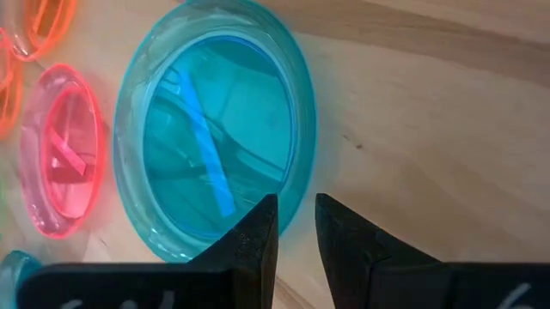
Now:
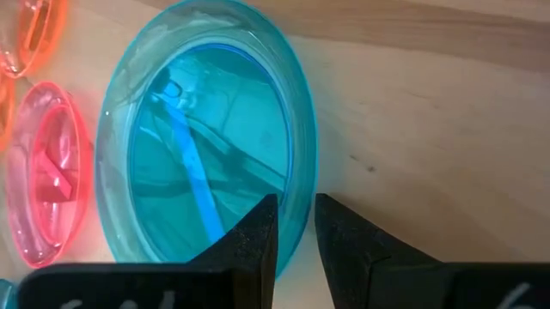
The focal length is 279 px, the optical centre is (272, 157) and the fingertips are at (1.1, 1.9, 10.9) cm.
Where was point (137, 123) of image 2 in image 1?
[153, 104]
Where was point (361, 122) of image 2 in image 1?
[354, 108]
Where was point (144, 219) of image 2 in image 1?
[159, 193]
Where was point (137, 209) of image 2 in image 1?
[152, 183]
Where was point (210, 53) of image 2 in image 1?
[222, 44]
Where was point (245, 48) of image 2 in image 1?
[255, 42]
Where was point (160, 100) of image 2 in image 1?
[175, 84]
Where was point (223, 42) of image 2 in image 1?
[236, 35]
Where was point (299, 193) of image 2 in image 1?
[299, 167]
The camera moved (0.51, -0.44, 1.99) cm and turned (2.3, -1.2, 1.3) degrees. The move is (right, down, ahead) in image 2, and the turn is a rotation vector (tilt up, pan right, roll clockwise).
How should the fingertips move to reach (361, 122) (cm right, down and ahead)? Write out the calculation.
Same point in image 1: (354, 108)
Lens distortion: small
With the camera's turn undone = (354, 108) rotated by (-2.3, 1.2, -1.3) degrees = (359, 117)
Disparity in y = 117 - 122 = -5 px, too small to triangulate
Depth ~ 10.2 cm
Right of the camera = (x - centre x) * depth / focal length = (361 - 272) * 10.2 / 279 = 3.3 cm
Down from the camera = (y - centre y) * depth / focal length = (122 - 157) * 10.2 / 279 = -1.3 cm
From the fingertips = (right, down, depth) - fingertips = (3.3, -1.3, 10.2) - (1.1, 1.9, 10.9) = (2.2, -3.2, -0.7) cm
Between the fingers? no
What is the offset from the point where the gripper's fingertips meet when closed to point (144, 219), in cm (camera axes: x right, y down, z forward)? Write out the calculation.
Same point in image 1: (159, 193)
Lens distortion: small
With the camera's turn undone = (159, 193) rotated by (-2.3, 1.2, -1.3) degrees = (166, 207)
Disparity in x = 166 - 144 = 22 px
Pixels from centre = 166 - 272 = -106 px
Depth = (focal length * move right - pixels from centre * move ahead) / disparity = (279 * 0.51 - (-106) * 1.99) / 22 = (142.29 - (-210.94)) / 22 = 353.23 / 22 = 16.1 cm
Right of the camera = (x - centre x) * depth / focal length = (144 - 272) * 16.1 / 279 = -7.4 cm
Down from the camera = (y - centre y) * depth / focal length = (219 - 157) * 16.1 / 279 = 3.6 cm
From the fingertips = (right, down, depth) - fingertips = (-7.4, 3.6, 16.1) - (1.1, 1.9, 10.9) = (-8.5, 1.7, 5.2) cm
Between the fingers? no
